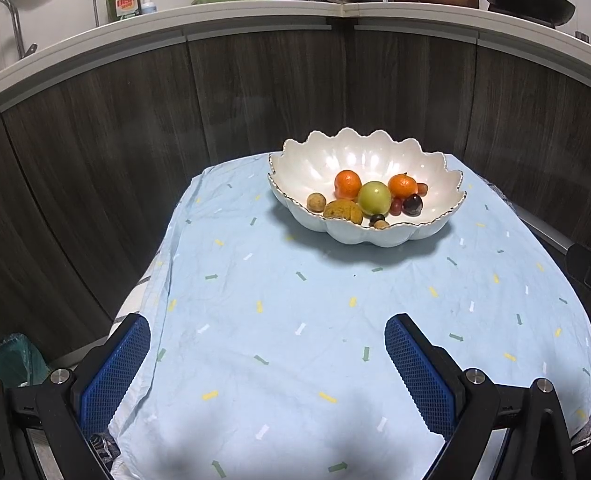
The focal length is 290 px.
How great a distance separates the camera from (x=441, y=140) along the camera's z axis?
58.6 cm

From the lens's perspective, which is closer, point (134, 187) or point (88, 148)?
point (88, 148)

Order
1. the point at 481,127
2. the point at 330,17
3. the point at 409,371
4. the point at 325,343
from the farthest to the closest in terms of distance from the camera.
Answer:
the point at 330,17
the point at 481,127
the point at 325,343
the point at 409,371

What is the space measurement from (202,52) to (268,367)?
1.846ft

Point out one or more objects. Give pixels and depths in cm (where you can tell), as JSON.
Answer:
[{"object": "green apple", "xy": [374, 197], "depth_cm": 36.8}, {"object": "white counter", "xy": [223, 17], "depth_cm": 42.9}, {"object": "yellow-brown wrinkled fruit", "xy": [342, 211]}, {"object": "white scalloped bowl", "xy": [364, 162], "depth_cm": 48.0}, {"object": "light blue cloth", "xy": [317, 337], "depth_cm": 26.0}, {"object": "green bag", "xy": [4, 365]}]

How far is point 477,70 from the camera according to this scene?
0.42 meters

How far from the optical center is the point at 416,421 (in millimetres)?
186

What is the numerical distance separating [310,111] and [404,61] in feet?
0.94

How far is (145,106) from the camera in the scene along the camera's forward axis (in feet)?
1.50

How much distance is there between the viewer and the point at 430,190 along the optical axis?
0.41m

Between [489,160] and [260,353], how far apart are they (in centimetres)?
58.7

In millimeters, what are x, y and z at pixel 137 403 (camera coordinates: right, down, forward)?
(-133, 145, 193)

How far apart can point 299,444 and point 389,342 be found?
0.14 m

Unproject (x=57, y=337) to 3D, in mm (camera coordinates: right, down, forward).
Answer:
(-630, 272, 542)

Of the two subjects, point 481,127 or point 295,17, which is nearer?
point 481,127

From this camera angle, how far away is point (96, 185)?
0.47 meters

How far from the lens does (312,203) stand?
39.1 centimetres

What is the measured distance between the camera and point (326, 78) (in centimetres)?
68.3
